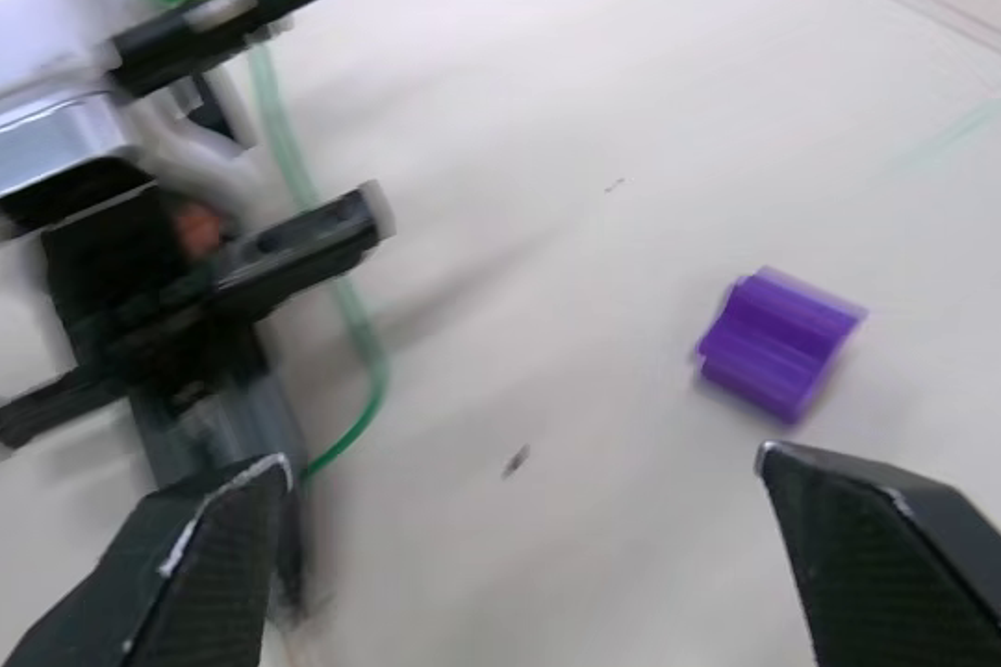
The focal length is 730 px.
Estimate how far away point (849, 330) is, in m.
0.174
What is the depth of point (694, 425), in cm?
19.5
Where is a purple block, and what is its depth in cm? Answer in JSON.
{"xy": [779, 332], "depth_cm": 18.1}
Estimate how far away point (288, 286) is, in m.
0.167
